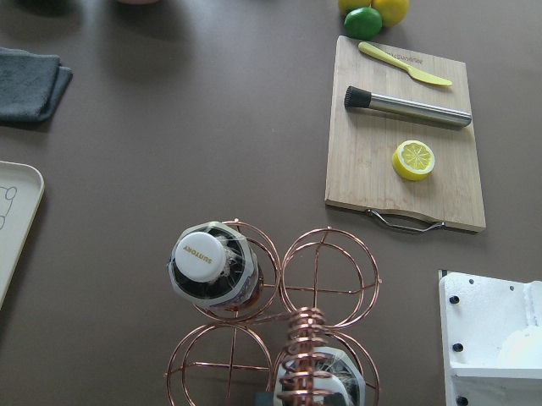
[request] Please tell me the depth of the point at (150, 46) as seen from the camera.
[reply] 640 millimeters
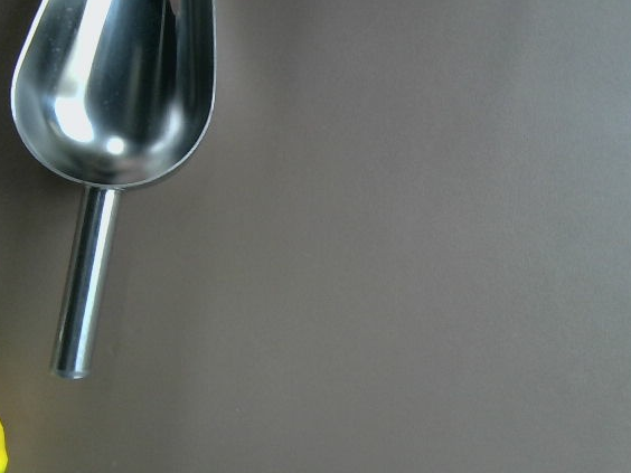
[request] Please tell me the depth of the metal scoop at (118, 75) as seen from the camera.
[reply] 279 millimeters
